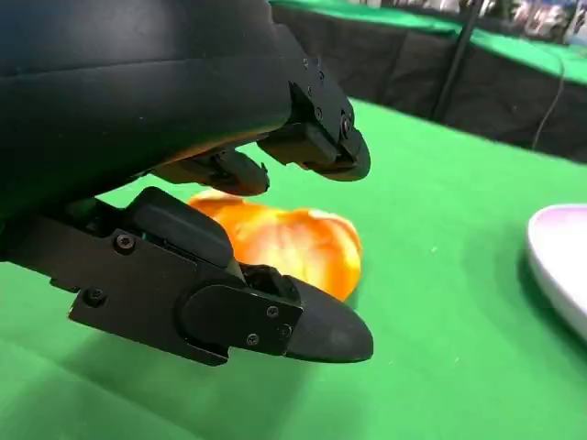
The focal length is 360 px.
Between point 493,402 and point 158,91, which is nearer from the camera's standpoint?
point 158,91

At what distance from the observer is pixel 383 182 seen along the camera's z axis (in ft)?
1.08

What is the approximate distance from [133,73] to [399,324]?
17.0 cm

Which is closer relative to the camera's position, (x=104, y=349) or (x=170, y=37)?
(x=170, y=37)

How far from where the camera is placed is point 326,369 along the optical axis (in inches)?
6.26

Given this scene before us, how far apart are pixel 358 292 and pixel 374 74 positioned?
0.88 m

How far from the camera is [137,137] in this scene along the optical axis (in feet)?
0.20

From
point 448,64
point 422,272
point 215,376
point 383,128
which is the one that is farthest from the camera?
point 448,64

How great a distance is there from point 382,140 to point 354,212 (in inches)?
7.36

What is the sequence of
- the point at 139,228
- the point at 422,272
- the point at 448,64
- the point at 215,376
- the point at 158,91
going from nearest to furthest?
the point at 158,91 → the point at 139,228 → the point at 215,376 → the point at 422,272 → the point at 448,64

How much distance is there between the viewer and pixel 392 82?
94.5 centimetres

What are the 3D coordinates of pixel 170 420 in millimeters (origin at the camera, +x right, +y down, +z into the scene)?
(-47, 74, 132)

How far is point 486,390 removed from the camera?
160 millimetres

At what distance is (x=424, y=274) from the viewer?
0.23 meters

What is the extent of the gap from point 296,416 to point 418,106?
94.7 centimetres

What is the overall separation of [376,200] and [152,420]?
22.6cm

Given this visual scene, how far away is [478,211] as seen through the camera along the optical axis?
1.014 ft

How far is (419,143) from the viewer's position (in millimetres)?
441

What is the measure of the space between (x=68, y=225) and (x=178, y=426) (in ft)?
0.31

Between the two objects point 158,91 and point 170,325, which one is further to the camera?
point 170,325

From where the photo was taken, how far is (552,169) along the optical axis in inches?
16.97

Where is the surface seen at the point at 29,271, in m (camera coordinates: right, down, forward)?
(-0.138, 0.026, 0.183)

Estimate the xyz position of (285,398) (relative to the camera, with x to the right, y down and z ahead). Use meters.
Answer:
(-0.005, 0.072, 0.145)
